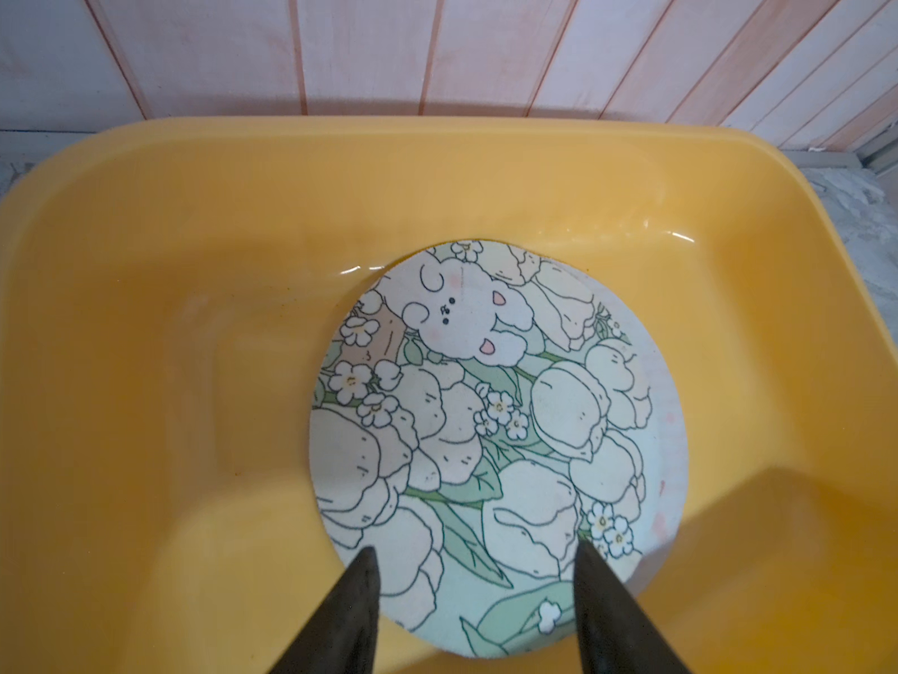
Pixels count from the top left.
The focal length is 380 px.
how far to the coaster @ (490,419) from the fingertips
Answer: 8.9 cm
